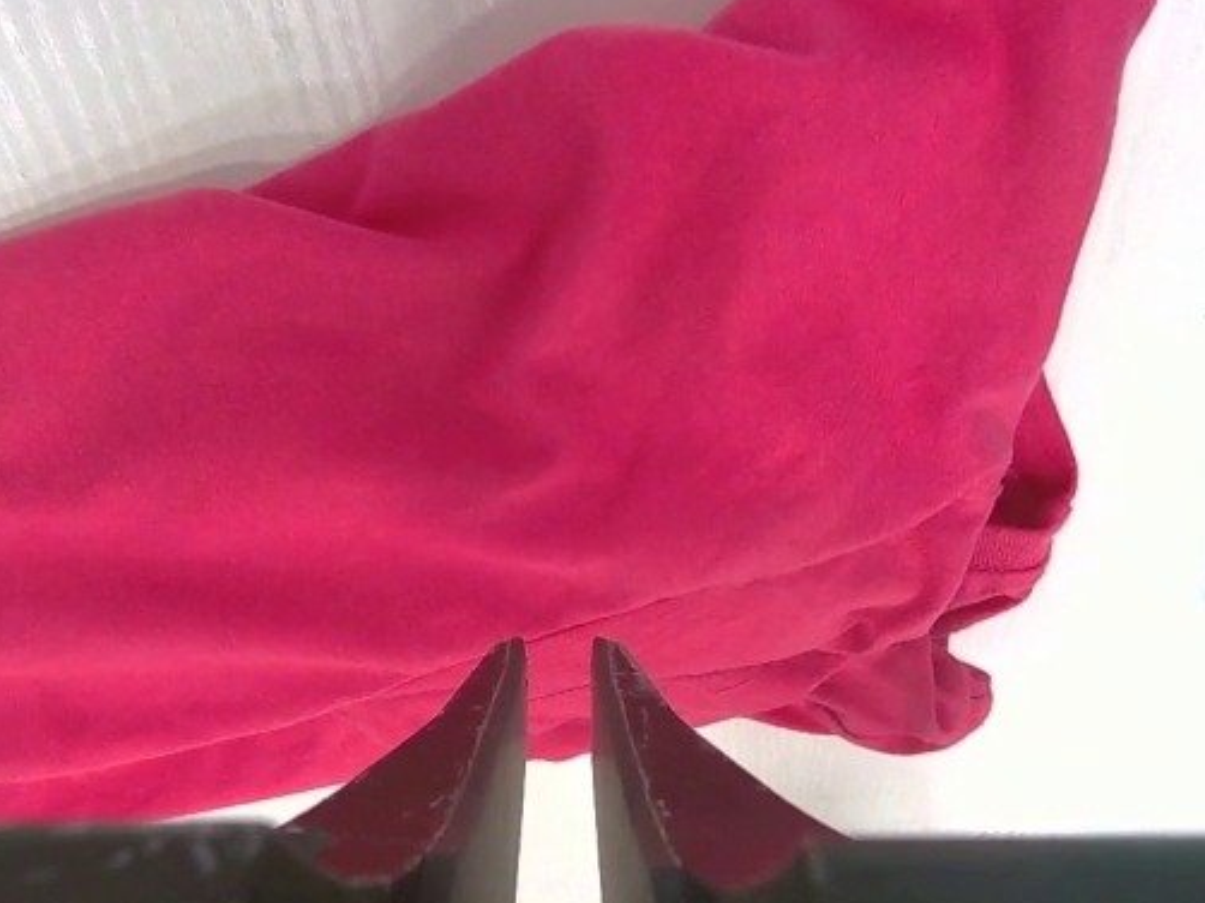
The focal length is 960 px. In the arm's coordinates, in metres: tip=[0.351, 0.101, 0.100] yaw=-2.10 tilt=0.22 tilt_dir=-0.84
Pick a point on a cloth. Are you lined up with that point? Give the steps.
Cloth: at (644, 344)
Going straight down, the gripper lands at: (532, 500)
Offset right in the picture ~ 0.020 m
Offset up in the picture ~ 0.030 m
Picture right, in the arm's axes = (cos(yaw), sin(yaw)) = (cos(-2.10), sin(-2.10)) = (-0.505, -0.863)
Picture up, in the arm's axes = (-sin(yaw), cos(yaw)) = (0.863, -0.505)
Move = offset right * picture right + offset up * picture up = 0.020 * (-0.505, -0.863) + 0.030 * (0.863, -0.505) = (0.016, -0.032) m
New position = tip + move = (0.351, 0.101) + (0.016, -0.032) = (0.367, 0.069) m
Length of the move = sqrt(0.016**2 + (-0.032)**2) = 0.036 m
Lined up (within 0.02 m)? 0.036 >= 0.02, so no
